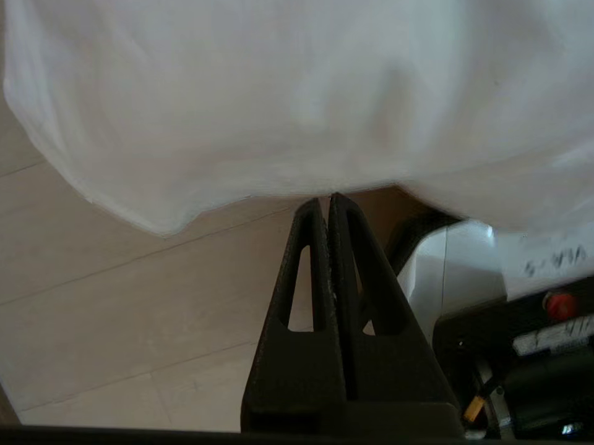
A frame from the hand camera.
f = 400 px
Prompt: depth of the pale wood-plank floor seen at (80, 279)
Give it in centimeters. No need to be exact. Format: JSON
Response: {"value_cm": 64}

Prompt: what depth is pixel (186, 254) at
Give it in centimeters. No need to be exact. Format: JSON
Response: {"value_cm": 64}

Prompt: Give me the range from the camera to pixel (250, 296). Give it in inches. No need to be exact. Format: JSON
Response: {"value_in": 26}

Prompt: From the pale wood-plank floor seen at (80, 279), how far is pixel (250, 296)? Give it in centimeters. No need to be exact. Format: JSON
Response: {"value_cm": 28}

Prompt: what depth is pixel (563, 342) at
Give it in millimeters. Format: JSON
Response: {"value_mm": 411}

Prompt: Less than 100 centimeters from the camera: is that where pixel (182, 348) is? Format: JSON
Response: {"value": true}

